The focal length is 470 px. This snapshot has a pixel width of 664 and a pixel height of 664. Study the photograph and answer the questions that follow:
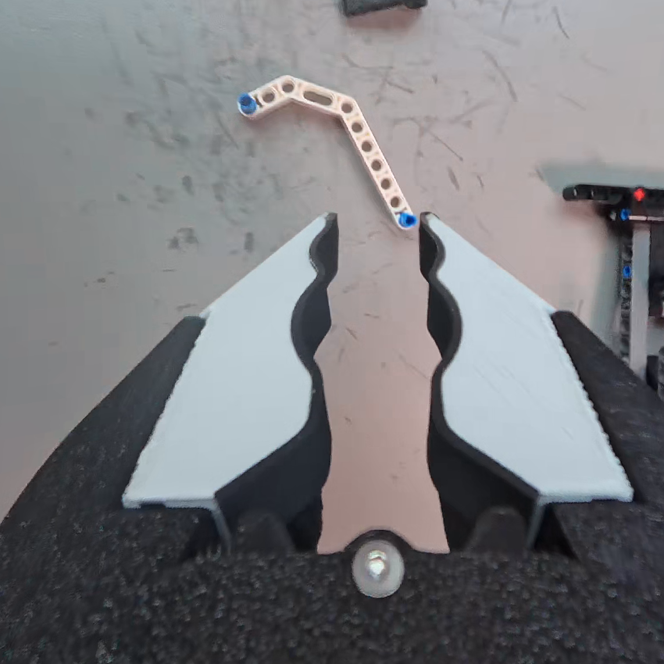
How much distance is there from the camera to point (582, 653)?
4.8 centimetres

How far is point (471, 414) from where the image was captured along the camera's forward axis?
0.075 m

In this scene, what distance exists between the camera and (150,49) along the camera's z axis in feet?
0.536

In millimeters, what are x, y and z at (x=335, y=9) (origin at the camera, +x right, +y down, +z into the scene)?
(2, -123, 162)

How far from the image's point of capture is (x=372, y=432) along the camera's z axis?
0.686 ft

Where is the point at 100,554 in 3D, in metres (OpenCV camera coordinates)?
(-0.027, 0.026, 0.064)

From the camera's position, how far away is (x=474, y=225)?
0.188 m

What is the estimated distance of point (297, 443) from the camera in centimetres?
7.4

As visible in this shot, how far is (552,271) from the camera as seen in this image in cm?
19.5

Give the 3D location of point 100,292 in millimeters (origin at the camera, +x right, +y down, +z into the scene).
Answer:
(-85, -18, 186)

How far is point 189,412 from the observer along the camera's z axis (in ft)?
0.261

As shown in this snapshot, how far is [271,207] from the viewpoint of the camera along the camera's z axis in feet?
0.595

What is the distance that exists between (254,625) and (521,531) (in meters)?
0.032
